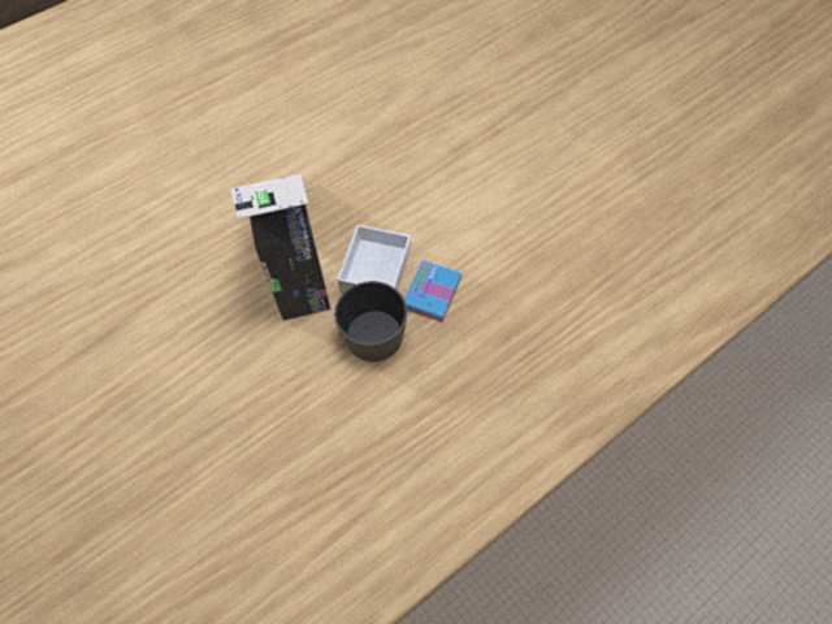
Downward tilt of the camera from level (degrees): 61
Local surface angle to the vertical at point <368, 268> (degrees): 90
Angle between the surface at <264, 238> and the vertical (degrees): 89
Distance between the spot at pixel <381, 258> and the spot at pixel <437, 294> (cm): 8.1
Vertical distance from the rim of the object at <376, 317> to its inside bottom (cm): 4.8
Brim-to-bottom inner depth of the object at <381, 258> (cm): 2.5
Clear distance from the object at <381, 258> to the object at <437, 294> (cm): 1.1
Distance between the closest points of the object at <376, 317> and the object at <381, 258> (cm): 0.7
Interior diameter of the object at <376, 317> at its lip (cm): 6.5
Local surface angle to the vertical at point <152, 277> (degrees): 90
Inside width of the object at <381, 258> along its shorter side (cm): 5.5
